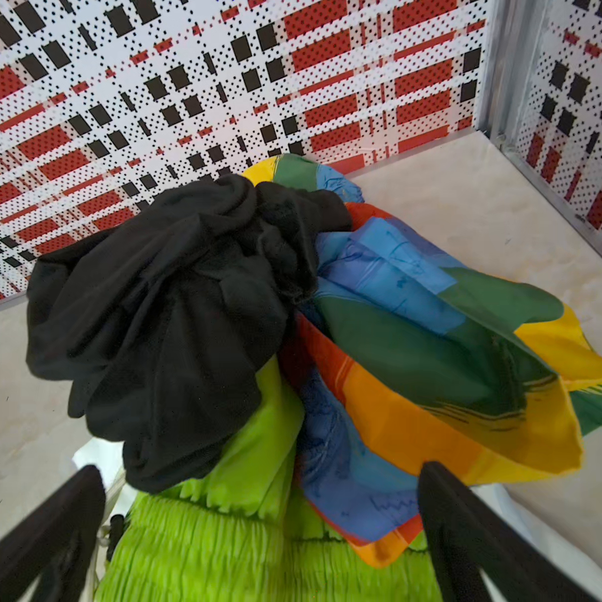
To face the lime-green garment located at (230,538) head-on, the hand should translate 1 cm left and 7 cm down.
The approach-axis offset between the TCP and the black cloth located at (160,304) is 8 cm.
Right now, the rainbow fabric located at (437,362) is 12 cm from the gripper tips.
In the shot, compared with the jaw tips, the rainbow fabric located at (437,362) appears higher.
